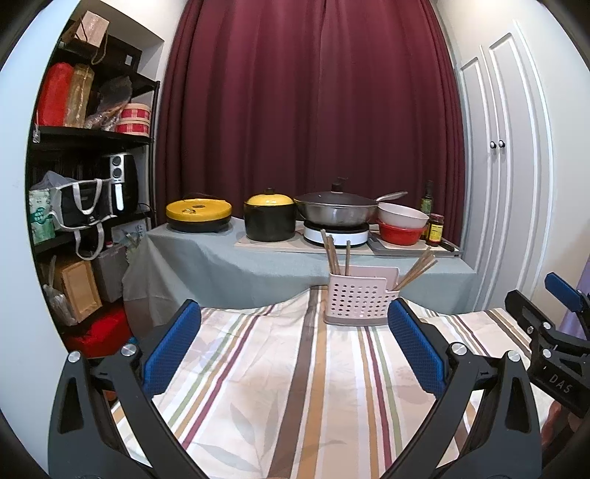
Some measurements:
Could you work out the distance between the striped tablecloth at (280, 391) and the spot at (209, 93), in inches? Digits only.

56.3

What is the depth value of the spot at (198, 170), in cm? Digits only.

119.3

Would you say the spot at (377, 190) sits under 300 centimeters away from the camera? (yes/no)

yes

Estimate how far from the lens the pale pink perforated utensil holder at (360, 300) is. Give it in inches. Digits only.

20.5

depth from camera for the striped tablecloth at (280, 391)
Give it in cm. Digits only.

34.2

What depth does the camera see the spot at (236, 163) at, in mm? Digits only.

1171

